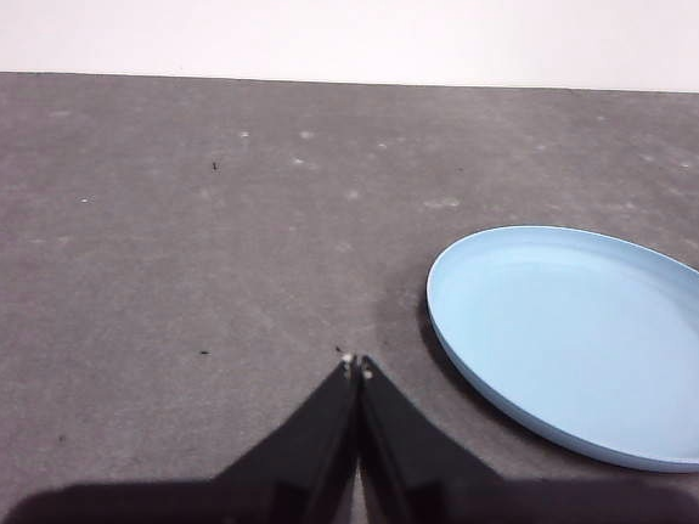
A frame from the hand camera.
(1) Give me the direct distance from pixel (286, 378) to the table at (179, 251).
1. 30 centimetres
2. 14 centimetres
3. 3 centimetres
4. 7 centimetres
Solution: 2
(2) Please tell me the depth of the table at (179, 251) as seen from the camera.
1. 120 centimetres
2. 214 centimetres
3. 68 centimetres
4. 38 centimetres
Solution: 4
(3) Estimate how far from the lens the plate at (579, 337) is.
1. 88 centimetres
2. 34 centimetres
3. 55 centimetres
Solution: 2
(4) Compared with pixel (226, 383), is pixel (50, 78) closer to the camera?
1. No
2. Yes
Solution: 1
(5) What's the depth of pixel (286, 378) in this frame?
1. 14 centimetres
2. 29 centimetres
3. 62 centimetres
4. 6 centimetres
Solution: 2
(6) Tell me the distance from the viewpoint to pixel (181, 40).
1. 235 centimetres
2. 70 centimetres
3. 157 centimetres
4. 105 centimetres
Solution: 2
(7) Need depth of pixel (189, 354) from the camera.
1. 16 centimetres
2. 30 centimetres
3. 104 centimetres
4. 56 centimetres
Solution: 2
